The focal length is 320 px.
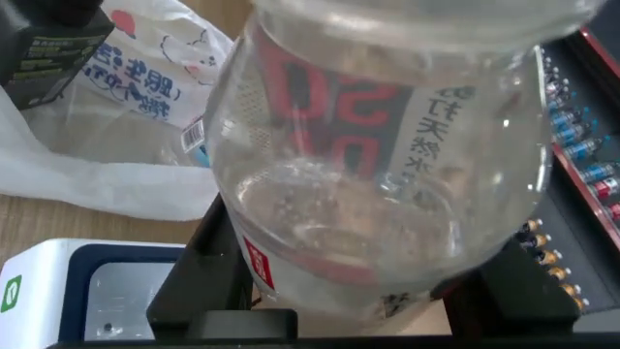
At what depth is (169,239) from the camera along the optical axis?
0.298 m

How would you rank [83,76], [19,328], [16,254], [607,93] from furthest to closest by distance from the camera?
[607,93] > [83,76] > [16,254] > [19,328]

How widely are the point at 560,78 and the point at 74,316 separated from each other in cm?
218.9

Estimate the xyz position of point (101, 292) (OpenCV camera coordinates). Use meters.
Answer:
(-0.117, 0.068, 0.177)

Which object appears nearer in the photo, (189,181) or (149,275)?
(149,275)

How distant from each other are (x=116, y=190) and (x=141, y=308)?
9.4 cm

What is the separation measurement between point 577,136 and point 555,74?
1.194 feet

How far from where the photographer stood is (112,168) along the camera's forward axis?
0.822ft

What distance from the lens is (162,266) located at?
8.25 inches

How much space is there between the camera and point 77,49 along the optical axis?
21.5 centimetres

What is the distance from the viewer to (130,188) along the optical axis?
249 millimetres

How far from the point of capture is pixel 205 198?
29.8 centimetres

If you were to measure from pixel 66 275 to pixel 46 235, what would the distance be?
0.235ft

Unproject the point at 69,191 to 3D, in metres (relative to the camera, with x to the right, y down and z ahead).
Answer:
(-0.155, 0.013, 0.203)

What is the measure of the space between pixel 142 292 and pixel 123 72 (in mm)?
229

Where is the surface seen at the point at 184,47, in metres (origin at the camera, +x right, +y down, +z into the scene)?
(-0.136, -0.138, 0.347)

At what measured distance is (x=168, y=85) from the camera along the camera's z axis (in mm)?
361

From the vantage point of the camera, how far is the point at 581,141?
156.1 cm

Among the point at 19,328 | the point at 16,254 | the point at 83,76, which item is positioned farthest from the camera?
the point at 83,76

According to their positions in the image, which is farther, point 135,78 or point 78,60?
point 135,78

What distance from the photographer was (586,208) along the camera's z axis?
146.1 centimetres

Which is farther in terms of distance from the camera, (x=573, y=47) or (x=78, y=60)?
(x=573, y=47)

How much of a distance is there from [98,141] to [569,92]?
2.113m
